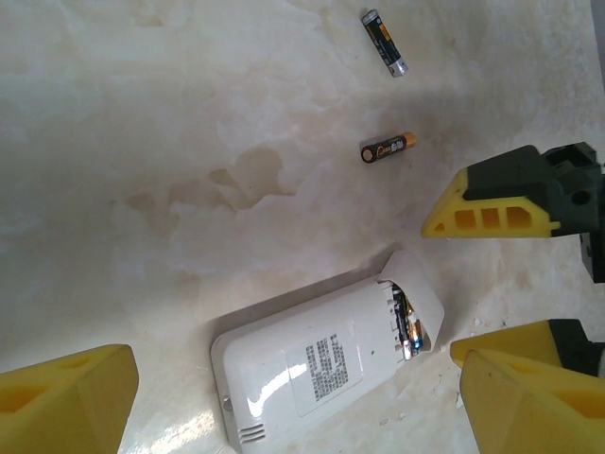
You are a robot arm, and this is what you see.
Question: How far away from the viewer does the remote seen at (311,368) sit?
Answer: 166 millimeters.

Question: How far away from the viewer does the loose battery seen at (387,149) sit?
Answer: 219 millimeters.

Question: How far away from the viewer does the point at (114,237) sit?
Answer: 140 millimeters.

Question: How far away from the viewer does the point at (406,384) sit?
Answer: 229 millimeters.

